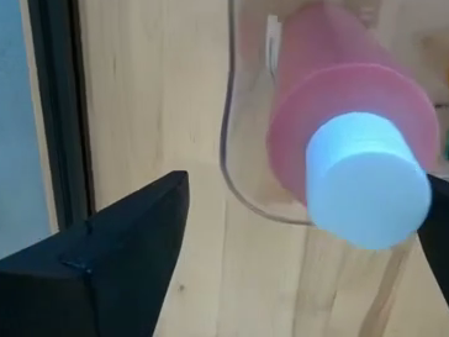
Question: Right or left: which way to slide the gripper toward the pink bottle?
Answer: To grasp the pink bottle, the jaws have to slide right.

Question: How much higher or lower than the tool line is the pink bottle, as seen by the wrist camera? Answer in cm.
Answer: Measured in the wrist cam image, the pink bottle's vertical distance from the end effector's aim line is 2.1cm up.

